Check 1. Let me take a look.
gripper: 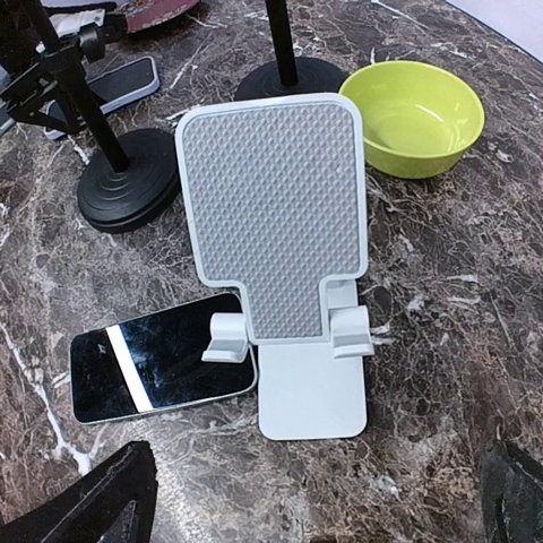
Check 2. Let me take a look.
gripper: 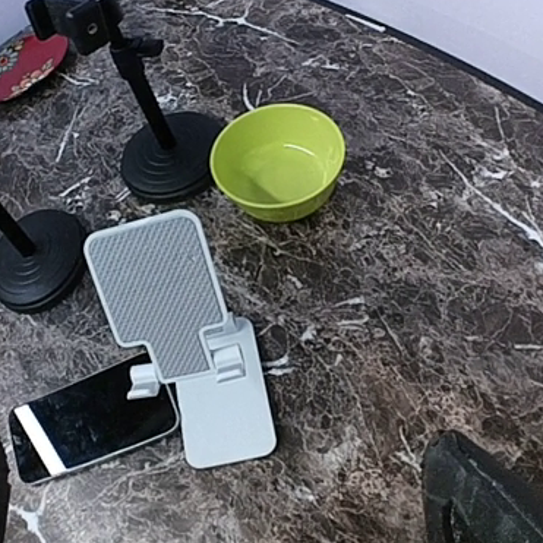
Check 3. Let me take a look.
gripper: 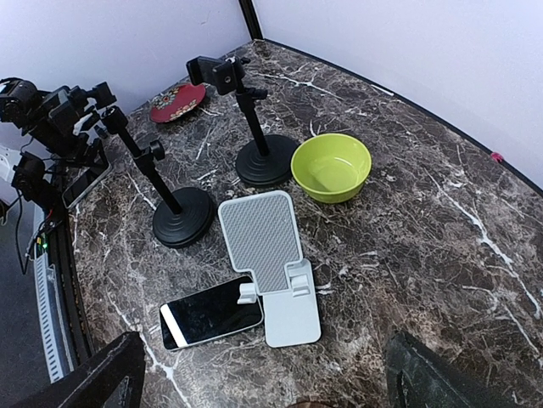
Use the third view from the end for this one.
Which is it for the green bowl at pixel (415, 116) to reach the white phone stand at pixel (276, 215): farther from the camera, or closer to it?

Closer.

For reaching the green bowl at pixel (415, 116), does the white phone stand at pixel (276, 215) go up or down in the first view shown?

Up.

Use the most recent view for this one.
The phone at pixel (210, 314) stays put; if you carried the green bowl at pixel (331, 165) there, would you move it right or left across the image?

Left.

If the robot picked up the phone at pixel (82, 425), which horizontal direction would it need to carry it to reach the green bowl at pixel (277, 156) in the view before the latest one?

Right.

